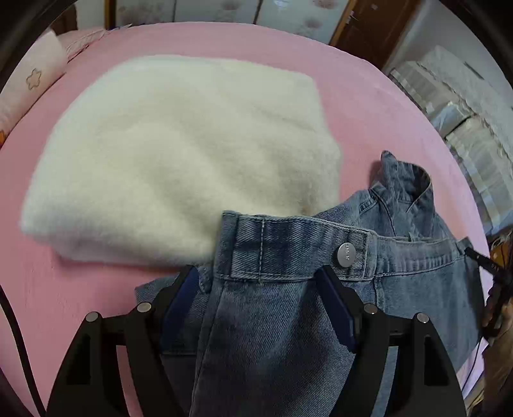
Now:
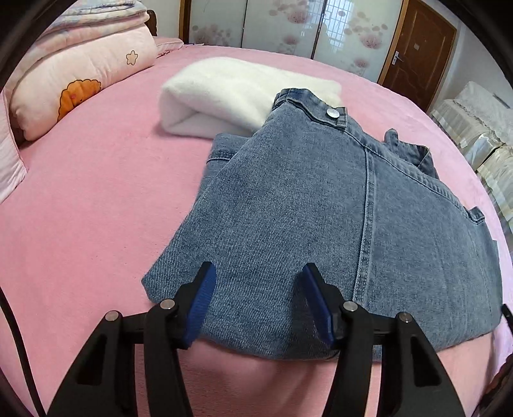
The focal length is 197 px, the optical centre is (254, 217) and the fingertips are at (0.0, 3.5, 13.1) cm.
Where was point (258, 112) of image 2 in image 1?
[189, 225]
